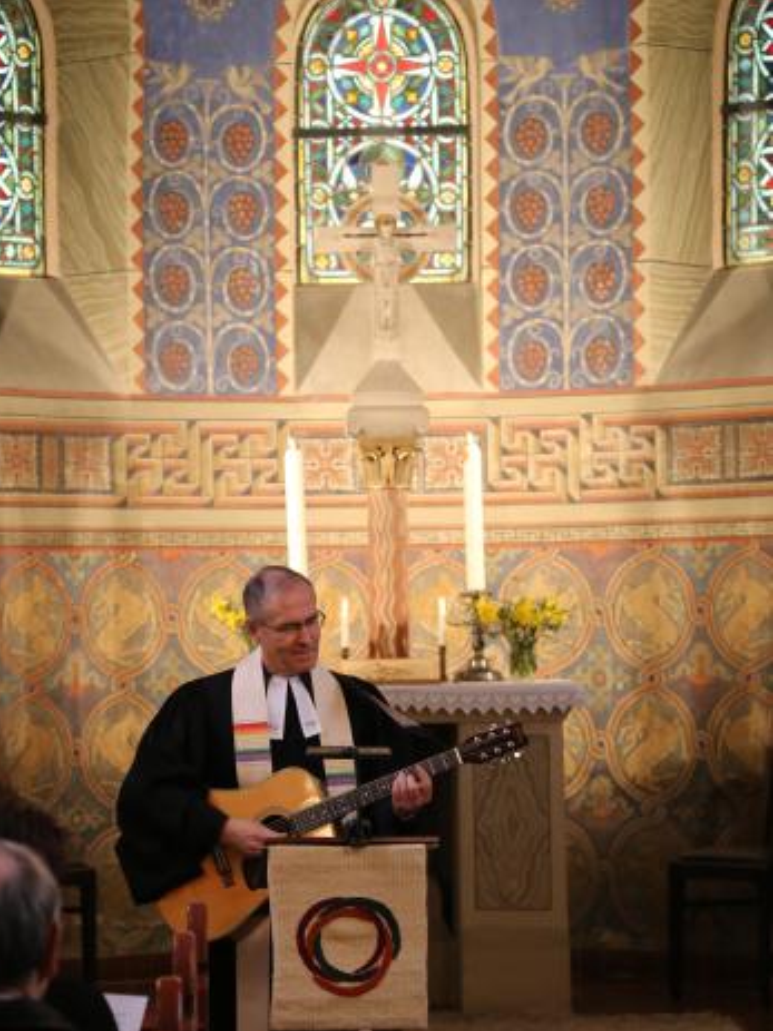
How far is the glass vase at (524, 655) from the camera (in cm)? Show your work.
Opposite edges: (522, 637), (522, 680)
Actual size ≈ 16.6 cm
Size in the image = 680 - 637 = 43 px
Focal length ≈ 2310 px
Distance = focal length × actual size / size in the image = 2310 × 16.6 / 43 = 891.8 cm
